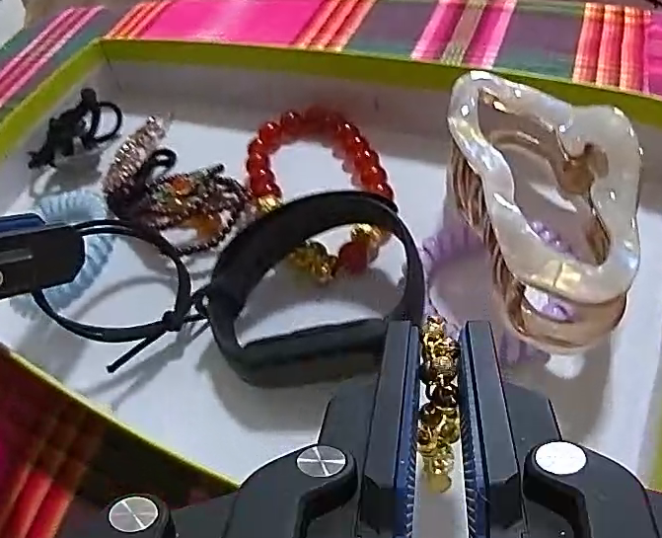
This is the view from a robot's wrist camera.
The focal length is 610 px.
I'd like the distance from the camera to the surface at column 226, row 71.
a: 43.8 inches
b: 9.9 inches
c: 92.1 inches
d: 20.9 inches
b
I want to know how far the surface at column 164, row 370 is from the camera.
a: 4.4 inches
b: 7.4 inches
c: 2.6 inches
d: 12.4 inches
b
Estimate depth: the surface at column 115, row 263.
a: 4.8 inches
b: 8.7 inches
b
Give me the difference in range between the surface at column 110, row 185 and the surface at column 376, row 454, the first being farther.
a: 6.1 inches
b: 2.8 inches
a
